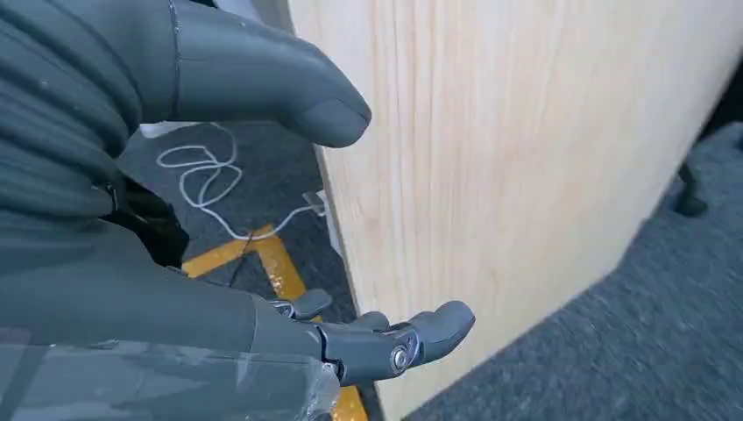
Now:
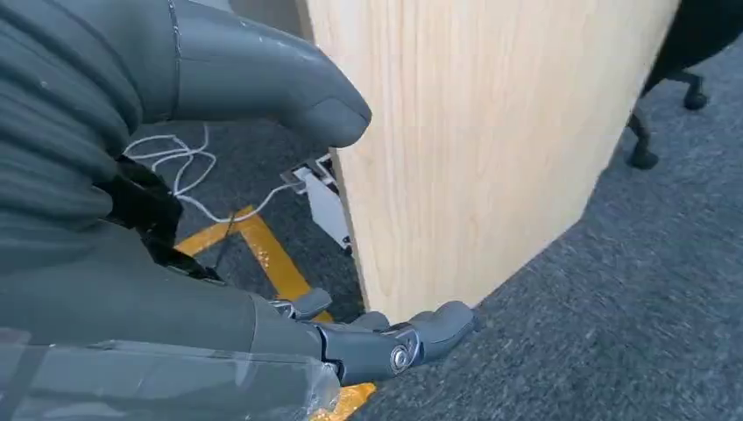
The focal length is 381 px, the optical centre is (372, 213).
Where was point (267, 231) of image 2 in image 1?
[284, 252]
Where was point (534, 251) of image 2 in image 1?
[561, 301]
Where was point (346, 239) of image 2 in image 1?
hidden
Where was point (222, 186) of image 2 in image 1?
[245, 202]
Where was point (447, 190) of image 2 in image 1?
[465, 245]
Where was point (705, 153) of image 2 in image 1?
out of view
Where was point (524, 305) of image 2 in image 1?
[546, 361]
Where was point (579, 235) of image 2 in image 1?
[614, 287]
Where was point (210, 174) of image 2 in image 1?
[235, 189]
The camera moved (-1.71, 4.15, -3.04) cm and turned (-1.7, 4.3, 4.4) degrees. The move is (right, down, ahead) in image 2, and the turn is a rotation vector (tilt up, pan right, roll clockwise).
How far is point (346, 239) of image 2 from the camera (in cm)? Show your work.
Same point in image 1: hidden, so can't triangulate
Depth by eye ~ 84.6 cm
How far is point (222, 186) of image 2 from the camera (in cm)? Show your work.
Same point in image 1: (245, 202)
Lens distortion: small
Corrected for the turn = (245, 202) rotated by (1.7, -4.3, -4.4) degrees = (211, 201)
Disparity in y = 201 - 186 = 15 px
Pixels from centre = 201 - 213 = -12 px
Depth = (focal length * move down - pixels from centre * move ahead) / disparity = (381 * 4.15 - (-12) * (-3.04)) / 15 = (1581.15 - 36.48) / 15 = 1544.67 / 15 = 103.0 cm
